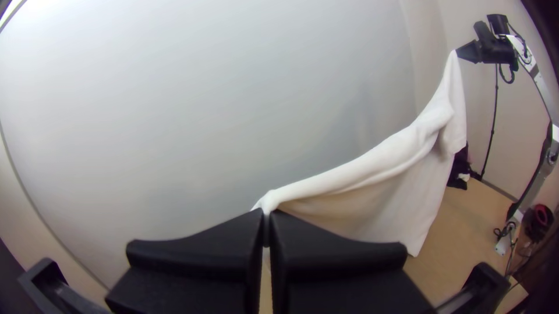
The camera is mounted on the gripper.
**Question:** What's the depth to the surface at x=375, y=56 in centimetres? Answer in JSON.
**Answer:** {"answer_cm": 69.9}

**Question:** Estimate the extra distance from the camera to the surface at x=349, y=98 compared with the surface at x=178, y=59. (Unit: centimetres) Answer in JSON.
**Answer:** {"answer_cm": 25.3}

**Question:** What's the depth to the surface at x=279, y=7 in centimetres? Answer in JSON.
**Answer:** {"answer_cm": 50.1}

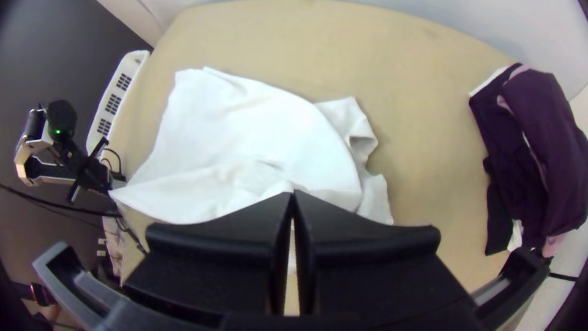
**Question:** What's the depth to the shirt at x=245, y=135 in centimetres? Answer in JSON.
**Answer:** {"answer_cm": 36.4}

**Question:** Estimate the extra distance from the camera to the surface at x=272, y=56 compared with the surface at x=261, y=150. (Unit: centimetres) Answer in JSON.
**Answer:** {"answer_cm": 9.3}

**Question:** What's the depth to the surface at x=456, y=30 in centimetres? Answer in JSON.
**Answer:** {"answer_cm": 30.7}

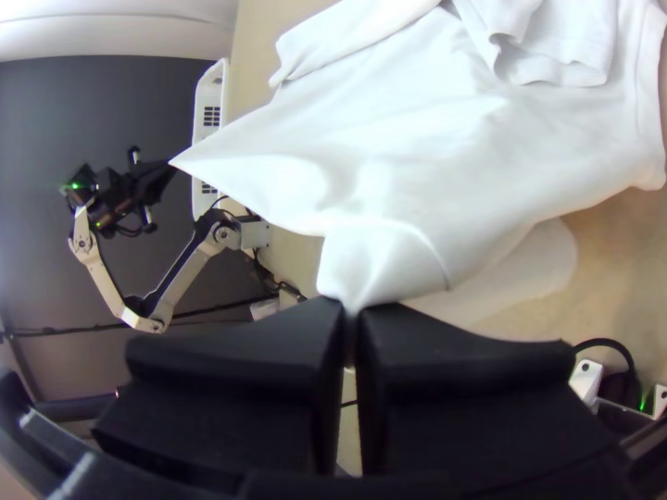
**Question:** What's the depth to the surface at x=392, y=326 in centimetres? Answer in JSON.
**Answer:** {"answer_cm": 6.8}

**Question:** Estimate the extra distance from the camera to the surface at x=109, y=330 compared with the surface at x=336, y=307. (Unit: centimetres) Answer in JSON.
**Answer:** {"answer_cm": 115.5}

**Question:** What's the depth to the surface at x=124, y=42 in centimetres? Answer in JSON.
**Answer:** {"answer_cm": 102.9}

